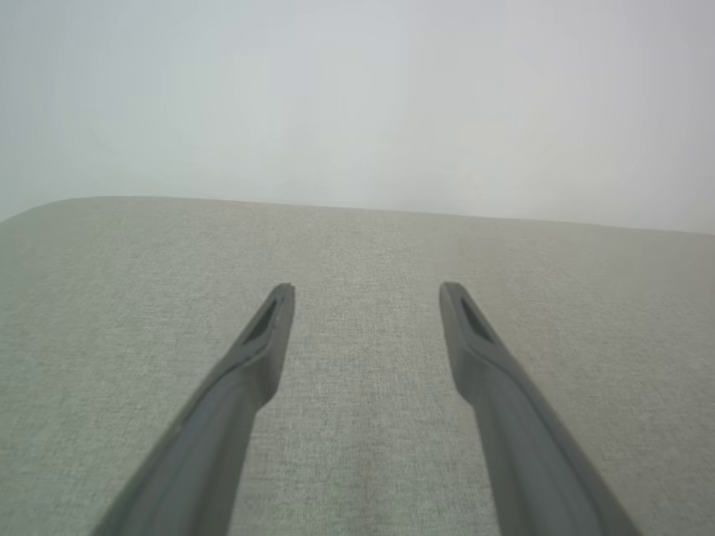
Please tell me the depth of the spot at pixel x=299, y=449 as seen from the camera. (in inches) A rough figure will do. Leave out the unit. 7
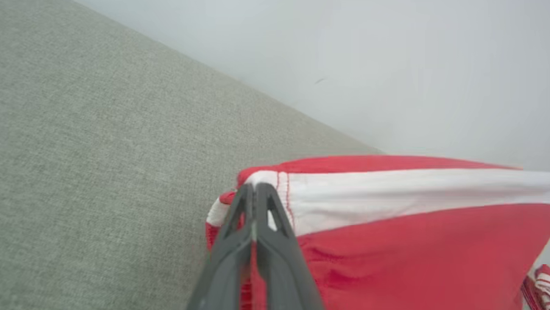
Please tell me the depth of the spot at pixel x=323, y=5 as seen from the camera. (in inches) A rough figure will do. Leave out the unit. 18
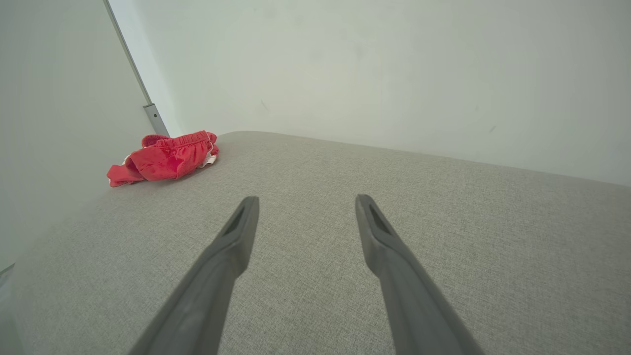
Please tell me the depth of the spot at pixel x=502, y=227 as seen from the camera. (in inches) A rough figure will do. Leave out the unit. 8
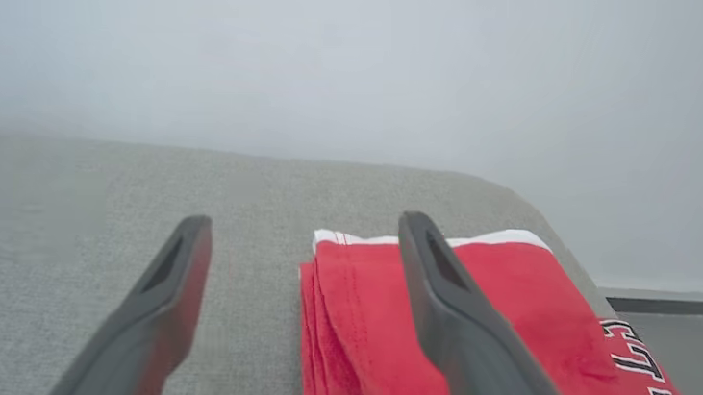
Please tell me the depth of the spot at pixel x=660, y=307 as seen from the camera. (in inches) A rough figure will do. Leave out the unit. 32
